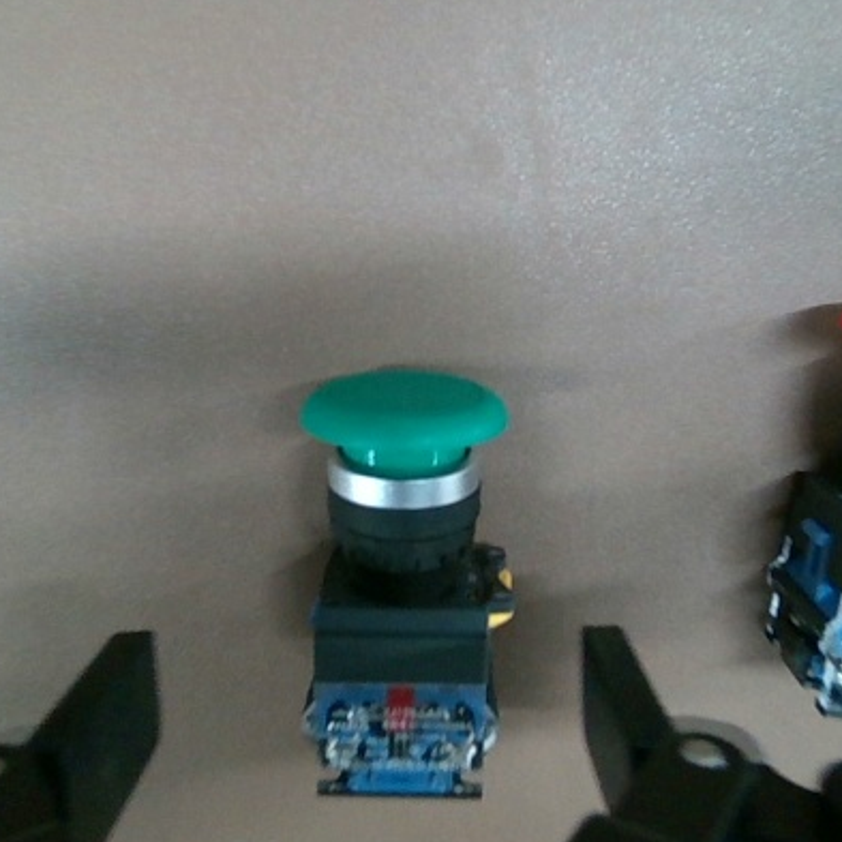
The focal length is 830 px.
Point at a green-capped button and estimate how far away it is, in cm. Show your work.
Pixel: (406, 423)
Edge pixels: (303, 424), (506, 424)
Apparent size = 506 - 303 = 203 px
Physical size ~ 3.6 cm
Distance = focal length * physical size / apparent size = 830 * 3.6 / 203 = 14.7 cm
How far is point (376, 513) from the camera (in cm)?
14.7
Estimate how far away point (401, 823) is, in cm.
18.8
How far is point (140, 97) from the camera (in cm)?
16.3
